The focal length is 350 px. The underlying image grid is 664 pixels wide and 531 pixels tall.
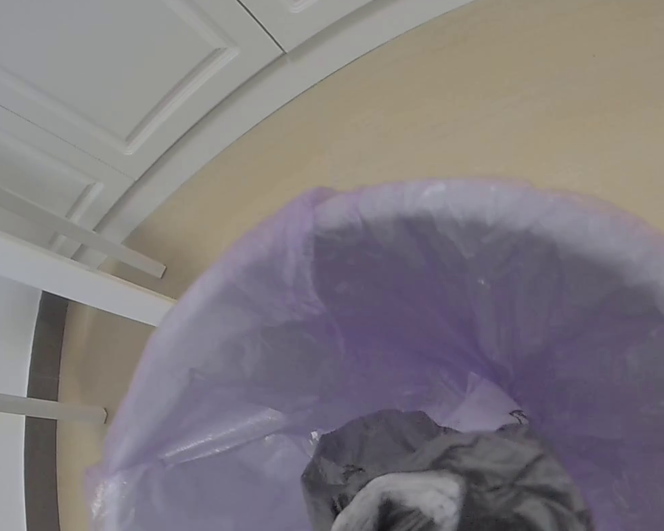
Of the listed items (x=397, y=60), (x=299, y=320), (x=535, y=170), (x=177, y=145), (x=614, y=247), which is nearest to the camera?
(x=614, y=247)

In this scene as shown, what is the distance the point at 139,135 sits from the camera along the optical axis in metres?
0.635

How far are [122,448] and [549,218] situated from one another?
16.8 centimetres

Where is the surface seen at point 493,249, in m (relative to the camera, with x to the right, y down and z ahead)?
(0.040, -0.005, 0.083)

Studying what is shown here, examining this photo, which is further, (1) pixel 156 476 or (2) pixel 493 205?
(1) pixel 156 476

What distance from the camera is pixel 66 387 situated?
0.816 m

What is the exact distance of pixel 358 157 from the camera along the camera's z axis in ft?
1.575

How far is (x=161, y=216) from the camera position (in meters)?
0.773

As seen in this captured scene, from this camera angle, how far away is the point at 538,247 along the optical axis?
73 millimetres

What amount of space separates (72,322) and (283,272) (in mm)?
1129

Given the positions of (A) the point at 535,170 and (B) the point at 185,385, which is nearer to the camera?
(B) the point at 185,385

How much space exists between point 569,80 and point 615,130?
0.315 ft

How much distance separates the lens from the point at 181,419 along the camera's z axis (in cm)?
13.1

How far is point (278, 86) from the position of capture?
62.4 centimetres

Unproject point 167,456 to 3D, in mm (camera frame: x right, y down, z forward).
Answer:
(-73, 78, 129)

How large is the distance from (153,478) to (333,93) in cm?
60.2

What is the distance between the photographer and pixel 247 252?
115 millimetres

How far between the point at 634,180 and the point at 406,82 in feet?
1.118

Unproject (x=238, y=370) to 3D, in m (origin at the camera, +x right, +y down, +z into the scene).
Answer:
(-0.038, 0.040, 0.133)

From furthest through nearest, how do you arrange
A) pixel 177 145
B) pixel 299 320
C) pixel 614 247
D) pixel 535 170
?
pixel 177 145, pixel 535 170, pixel 299 320, pixel 614 247

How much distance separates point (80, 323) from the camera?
0.881 m

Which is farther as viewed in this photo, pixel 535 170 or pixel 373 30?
pixel 373 30

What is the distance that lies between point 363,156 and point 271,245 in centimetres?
39.6
